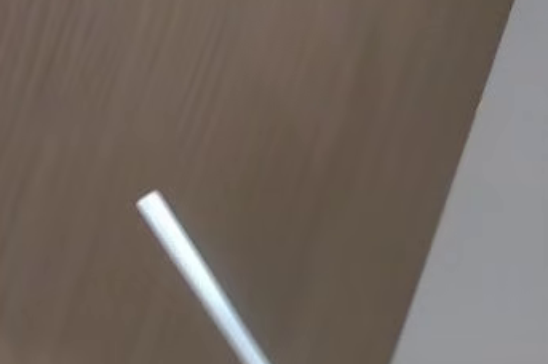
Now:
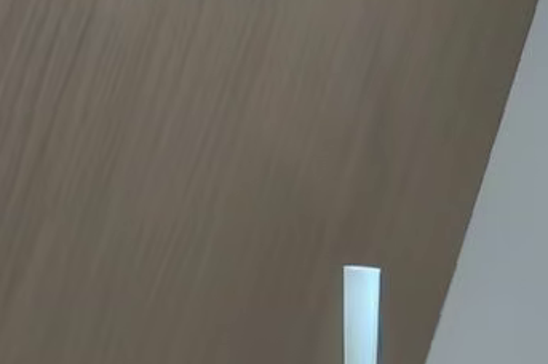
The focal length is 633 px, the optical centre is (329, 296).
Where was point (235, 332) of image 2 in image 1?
[223, 249]
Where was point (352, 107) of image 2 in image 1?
[337, 49]
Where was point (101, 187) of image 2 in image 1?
[101, 98]
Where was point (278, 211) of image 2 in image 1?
[265, 140]
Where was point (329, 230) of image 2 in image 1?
[314, 164]
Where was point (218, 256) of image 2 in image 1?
[207, 174]
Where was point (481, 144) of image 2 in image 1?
[467, 98]
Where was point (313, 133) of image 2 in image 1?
[299, 69]
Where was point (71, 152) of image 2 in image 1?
[75, 63]
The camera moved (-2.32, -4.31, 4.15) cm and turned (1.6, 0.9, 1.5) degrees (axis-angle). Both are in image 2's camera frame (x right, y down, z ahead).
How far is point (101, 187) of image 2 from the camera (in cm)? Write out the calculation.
Match in image 1: (101, 98)
Lens distortion: small
Corrected for the turn = (101, 98) rotated by (-1.6, -0.9, -1.5) degrees = (87, 122)
Disparity in y = 122 - 187 = -65 px
Pixels from centre = 122 - 296 = -174 px
Depth = (focal length · move down - pixels from centre · move ahead) / disparity = (633 · (-4.31) - (-174) · 4.15) / (-65) = (-2728.23 - (-722.1)) / (-65) = -2006.13 / (-65) = 30.9 cm
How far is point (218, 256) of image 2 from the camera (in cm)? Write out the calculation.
Match in image 1: (207, 174)
Lens distortion: small
Corrected for the turn = (207, 174) rotated by (-1.6, -0.9, -1.5) degrees = (194, 195)
Disparity in y = 195 - 256 = -61 px
Pixels from centre = 195 - 296 = -101 px
Depth = (focal length · move down - pixels from centre · move ahead) / disparity = (633 · (-4.31) - (-101) · 4.15) / (-61) = (-2728.23 - (-419.15)) / (-61) = -2309.08 / (-61) = 37.9 cm
